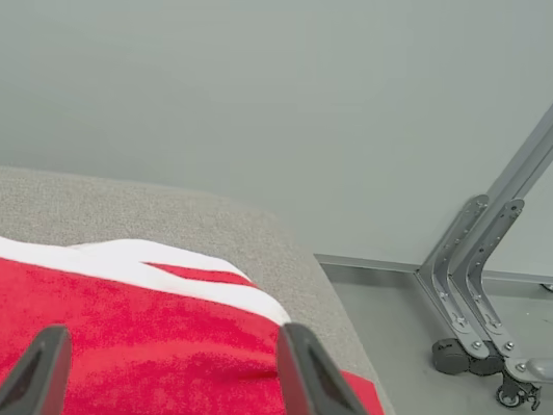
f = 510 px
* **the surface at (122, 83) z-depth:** 65.0 cm
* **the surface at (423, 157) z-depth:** 85.4 cm
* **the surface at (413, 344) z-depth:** 93.4 cm
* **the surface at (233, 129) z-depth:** 73.6 cm
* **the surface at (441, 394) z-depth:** 86.3 cm
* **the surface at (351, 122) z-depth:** 77.7 cm
